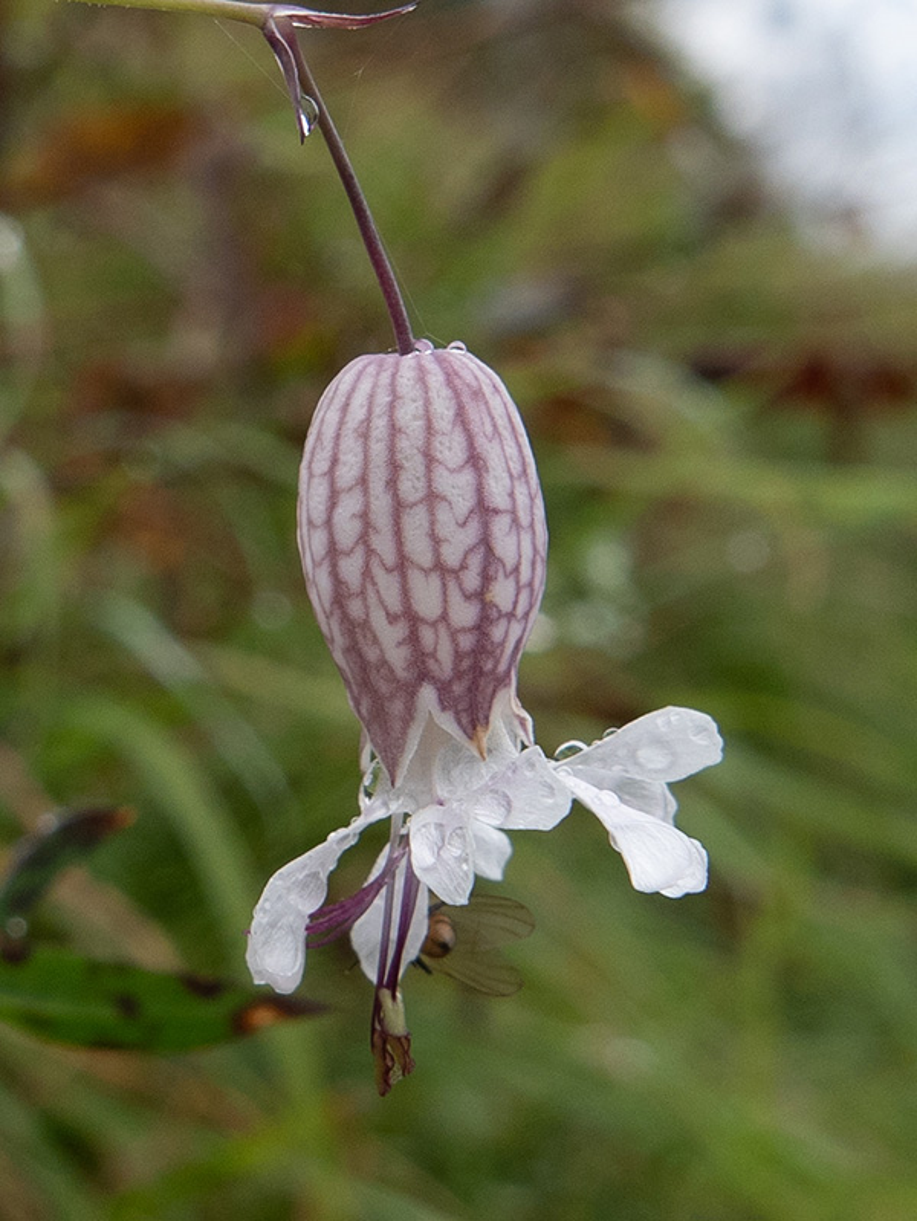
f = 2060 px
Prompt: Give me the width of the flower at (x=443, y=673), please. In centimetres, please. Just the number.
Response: 1.5

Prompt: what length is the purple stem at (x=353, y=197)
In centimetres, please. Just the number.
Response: 1.3

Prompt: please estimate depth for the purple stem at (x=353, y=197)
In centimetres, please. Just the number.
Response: 7.8

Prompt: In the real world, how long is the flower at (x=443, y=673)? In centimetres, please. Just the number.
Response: 2.8

